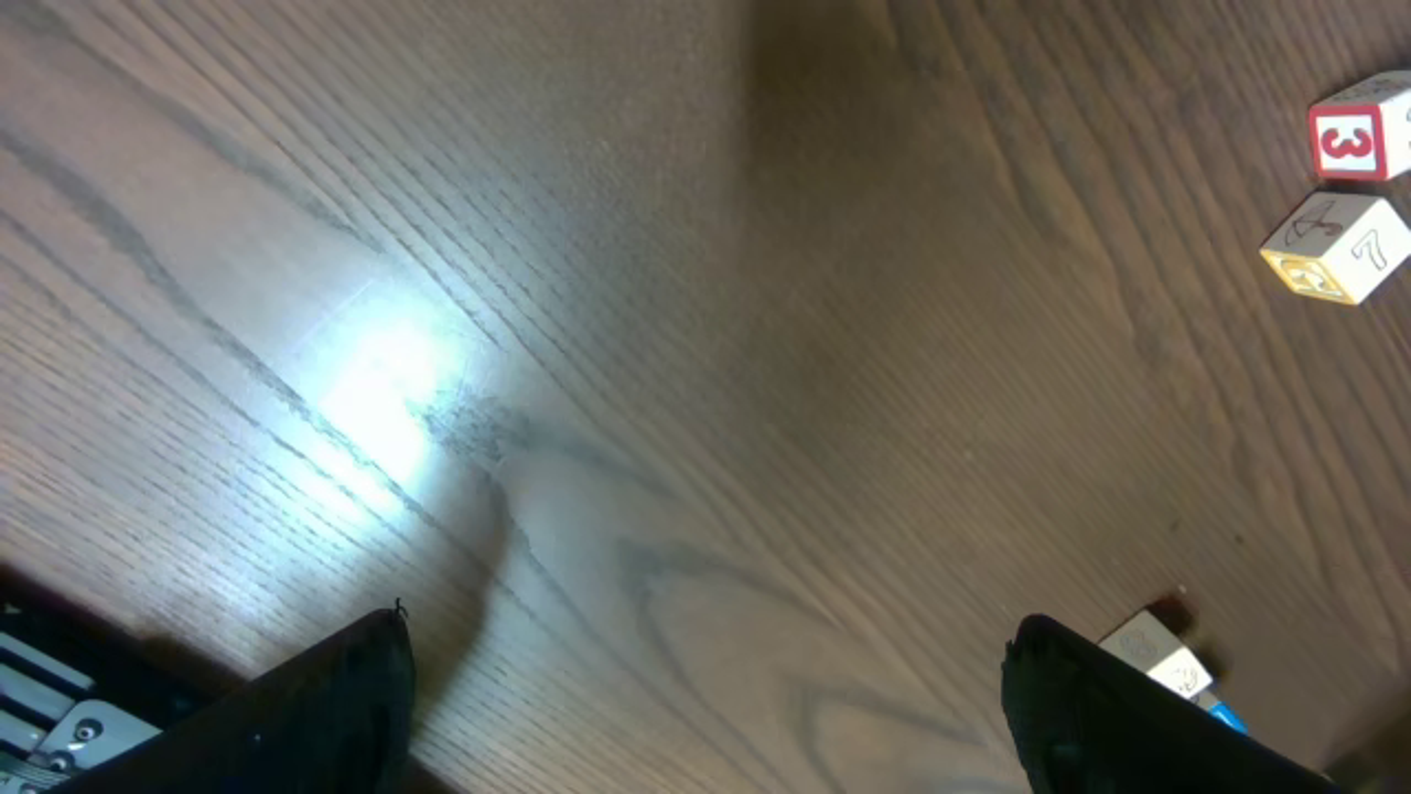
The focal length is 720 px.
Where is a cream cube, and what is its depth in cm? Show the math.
Location: (1359, 122)
Edge pixels: (1359, 84), (1359, 177)
Apparent span = 177 - 84 = 93 px
Physical span ≈ 3.4 cm
Distance = focal length · physical span / apparent span = 720 · 3.4 / 93 = 26.3 cm
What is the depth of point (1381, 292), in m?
0.311
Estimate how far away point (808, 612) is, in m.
0.331
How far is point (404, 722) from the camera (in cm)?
9.4
